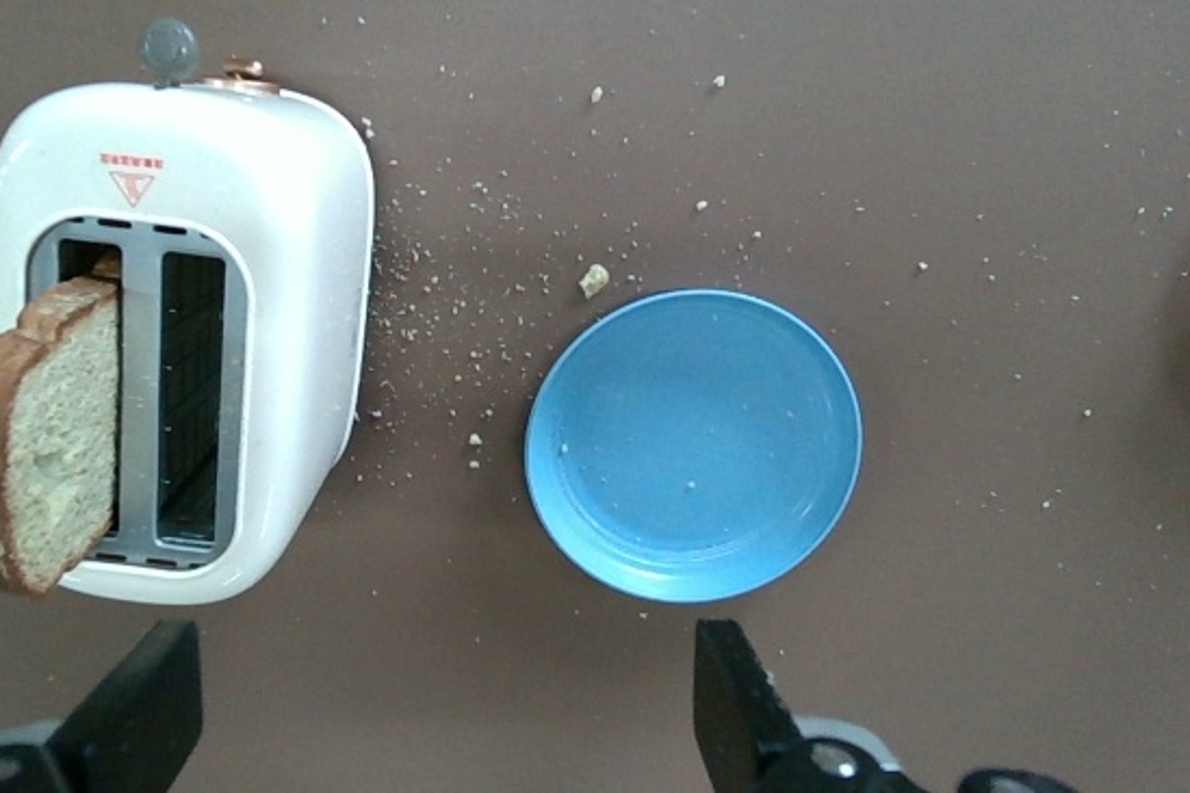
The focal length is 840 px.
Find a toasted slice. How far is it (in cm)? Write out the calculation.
Position in the image: (37, 436)
Edge pixels: (29, 594), (38, 297)
Apparent size = √((38 - 29)² + (594 - 297)²) = 297 px
Physical size ≈ 10.6 cm
Distance from the camera = focal length · physical size / apparent size = 840 · 10.6 / 297 = 30.0 cm
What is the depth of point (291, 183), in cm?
32.8
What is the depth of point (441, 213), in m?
0.481
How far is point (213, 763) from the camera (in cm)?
57.4
